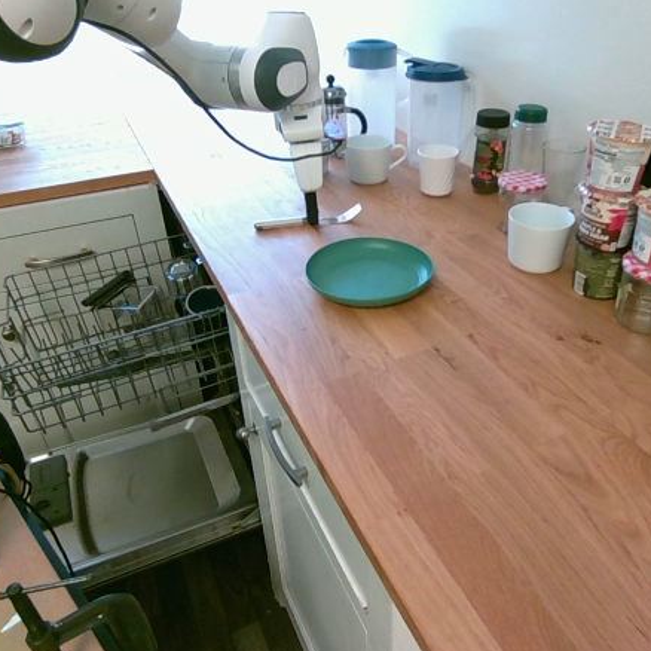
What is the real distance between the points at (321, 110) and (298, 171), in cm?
10.7
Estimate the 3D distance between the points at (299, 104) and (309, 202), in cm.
17.5
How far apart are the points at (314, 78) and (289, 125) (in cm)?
8.6
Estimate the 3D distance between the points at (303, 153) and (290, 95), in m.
0.091
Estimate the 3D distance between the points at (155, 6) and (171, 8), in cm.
2.2
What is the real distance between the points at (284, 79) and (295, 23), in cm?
9.5
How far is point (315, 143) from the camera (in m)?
0.888
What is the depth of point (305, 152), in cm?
88.4
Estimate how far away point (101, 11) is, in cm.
57.3
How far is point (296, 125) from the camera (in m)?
0.879
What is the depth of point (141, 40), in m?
0.636
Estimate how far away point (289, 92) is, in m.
0.821
